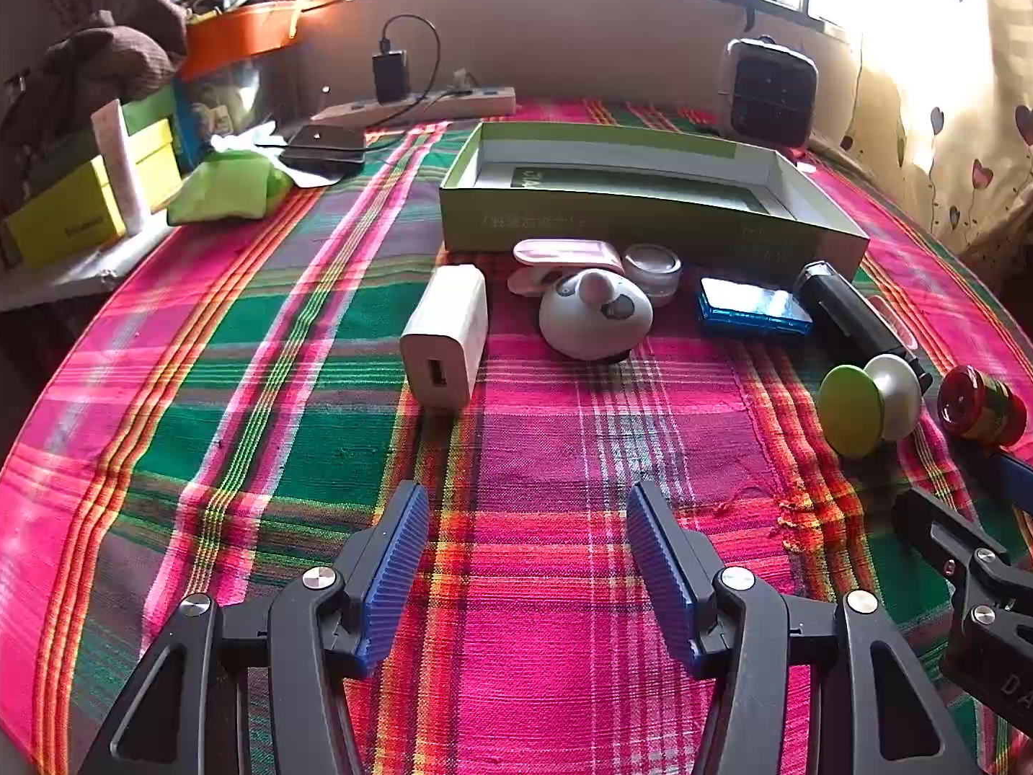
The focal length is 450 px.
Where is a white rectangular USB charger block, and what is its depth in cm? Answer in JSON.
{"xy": [445, 334], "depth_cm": 12.9}
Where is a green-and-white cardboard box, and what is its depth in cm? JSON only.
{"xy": [737, 211], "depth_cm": 19.1}
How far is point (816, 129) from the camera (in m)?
0.517
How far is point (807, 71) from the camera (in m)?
0.329
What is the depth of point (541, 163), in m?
0.316
